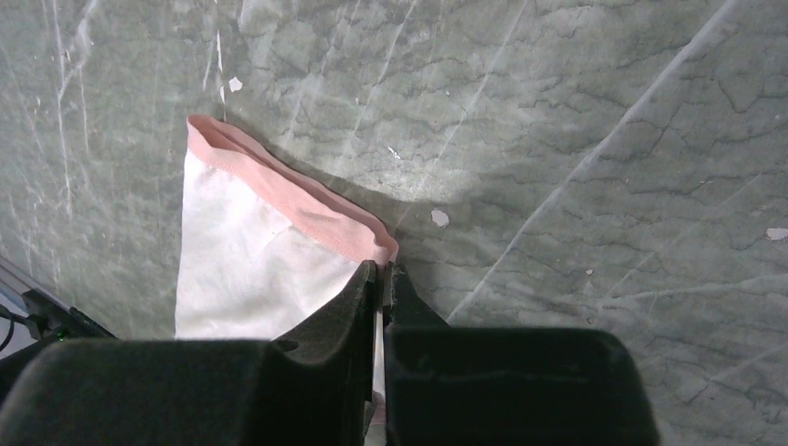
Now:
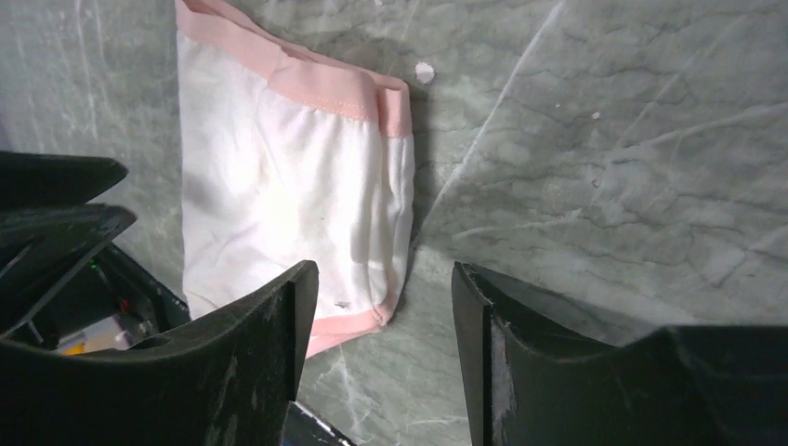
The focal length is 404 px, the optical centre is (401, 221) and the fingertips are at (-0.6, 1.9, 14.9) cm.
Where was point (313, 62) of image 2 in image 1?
[355, 220]
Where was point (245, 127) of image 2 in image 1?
[258, 244]
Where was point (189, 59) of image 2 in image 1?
[200, 178]
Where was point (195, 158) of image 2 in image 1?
[197, 255]
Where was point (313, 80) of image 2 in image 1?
[356, 238]
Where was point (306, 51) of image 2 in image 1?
[322, 188]
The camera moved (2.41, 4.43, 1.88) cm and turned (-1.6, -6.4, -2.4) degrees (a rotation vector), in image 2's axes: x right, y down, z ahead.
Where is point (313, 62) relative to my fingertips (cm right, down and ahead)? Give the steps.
Same point in image 1: (355, 220)
Lens distortion: small
With the camera's turn undone = (355, 220) rotated by (1.6, 6.4, 2.4) degrees = (401, 208)
Disparity in y = 208 - 62 = 146 px
Pixels from centre = 208 - 221 = -13 px
Depth = (focal length * move down - pixels from centre * move ahead) / disparity = (404 * 4.43 - (-13) * 1.88) / 146 = (1789.72 - (-24.44)) / 146 = 1814.16 / 146 = 12.4 cm
Right of the camera = (x - centre x) * depth / focal length = (313 - 401) * 12.4 / 404 = -2.7 cm
Down from the camera = (y - centre y) * depth / focal length = (62 - 221) * 12.4 / 404 = -4.9 cm
From the fingertips = (right, down, depth) - fingertips = (-2.7, -4.9, 12.4) - (-0.6, 1.9, 14.9) = (-2.1, -6.8, -2.5) cm
Would closing now pinch that exact spot? no
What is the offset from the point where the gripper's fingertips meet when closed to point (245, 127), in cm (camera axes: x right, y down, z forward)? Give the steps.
Same point in image 1: (258, 244)
Lens distortion: small
With the camera's turn undone = (258, 244) rotated by (1.6, 6.4, 2.4) degrees = (307, 227)
Disparity in y = 227 - 127 = 100 px
Pixels from centre = 227 - 221 = 6 px
Depth = (focal length * move down - pixels from centre * move ahead) / disparity = (404 * 4.43 - 6 * 1.88) / 100 = (1789.72 - 11.28) / 100 = 1778.44 / 100 = 17.8 cm
Right of the camera = (x - centre x) * depth / focal length = (245 - 401) * 17.8 / 404 = -6.9 cm
Down from the camera = (y - centre y) * depth / focal length = (127 - 221) * 17.8 / 404 = -4.1 cm
From the fingertips = (right, down, depth) - fingertips = (-6.9, -4.1, 17.8) - (-0.6, 1.9, 14.9) = (-6.3, -6.0, 2.9) cm
Would closing now pinch that exact spot? no
